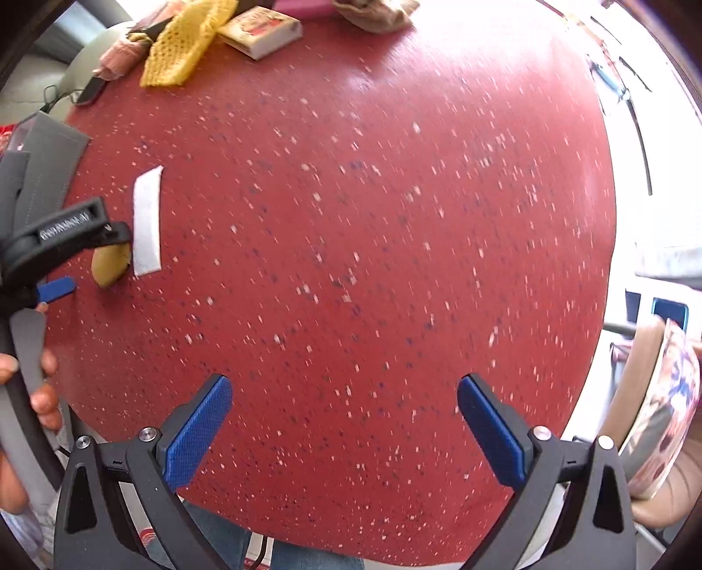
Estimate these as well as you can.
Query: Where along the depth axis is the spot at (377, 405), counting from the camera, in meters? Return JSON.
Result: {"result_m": 0.175}
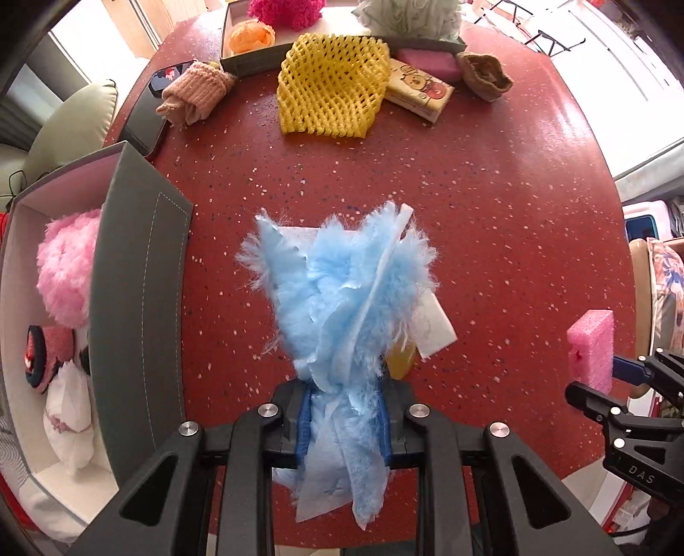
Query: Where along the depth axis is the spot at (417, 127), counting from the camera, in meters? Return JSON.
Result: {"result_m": 0.205}
